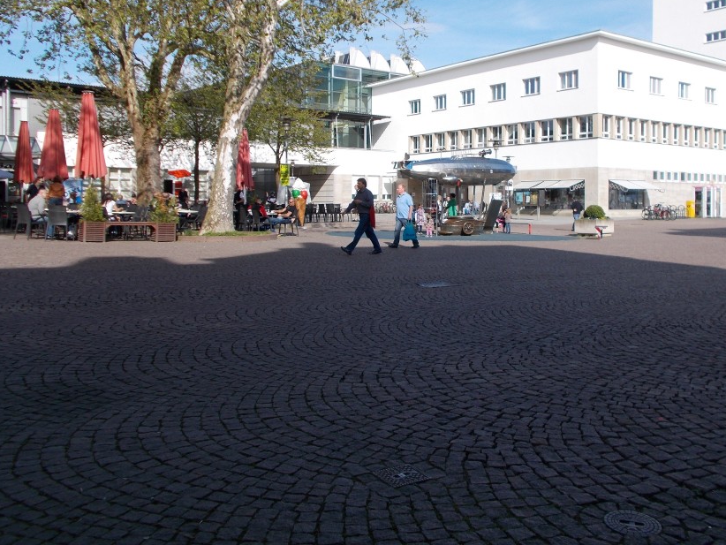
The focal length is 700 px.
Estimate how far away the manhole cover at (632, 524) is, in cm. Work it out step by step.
Edges: (603, 520), (661, 526)
Physical size ~ 25.9 cm
Apparent size = sqrt((661 - 603)**2 + (526 - 520)**2) = 58 px
Distance from the camera = focal length * physical size / apparent size = 700 * 25.9 / 58 = 312.6 cm
